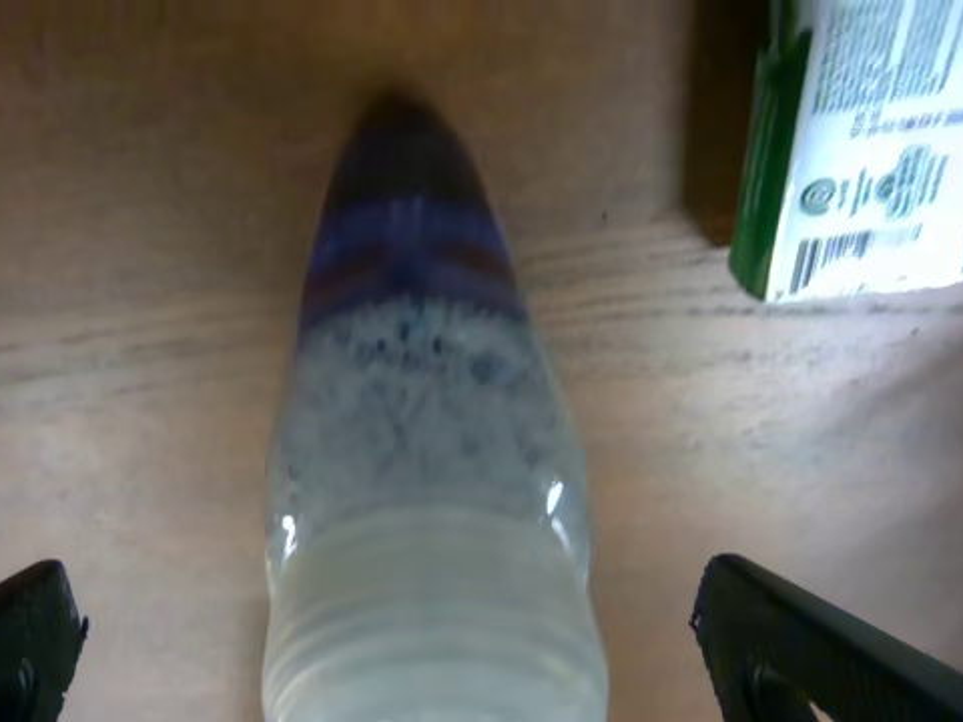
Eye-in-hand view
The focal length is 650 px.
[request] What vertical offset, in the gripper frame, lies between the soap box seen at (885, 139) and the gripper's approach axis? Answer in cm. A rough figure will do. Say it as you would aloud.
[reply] Up six centimetres
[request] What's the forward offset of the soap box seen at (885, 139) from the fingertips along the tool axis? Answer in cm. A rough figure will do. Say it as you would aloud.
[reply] Seven centimetres
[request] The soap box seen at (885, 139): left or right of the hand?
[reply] Right
